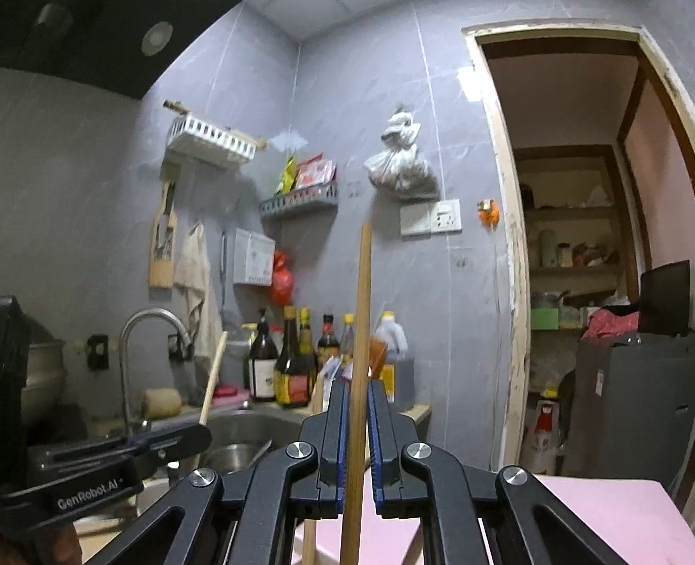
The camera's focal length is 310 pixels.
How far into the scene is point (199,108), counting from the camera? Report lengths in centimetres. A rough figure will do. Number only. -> 77
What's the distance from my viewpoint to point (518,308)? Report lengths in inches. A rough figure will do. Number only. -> 26
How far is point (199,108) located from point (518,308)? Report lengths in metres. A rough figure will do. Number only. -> 1.05
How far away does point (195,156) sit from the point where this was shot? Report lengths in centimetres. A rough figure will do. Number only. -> 76
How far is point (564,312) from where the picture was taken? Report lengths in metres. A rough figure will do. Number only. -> 1.51
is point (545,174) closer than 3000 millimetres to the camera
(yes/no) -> Yes.
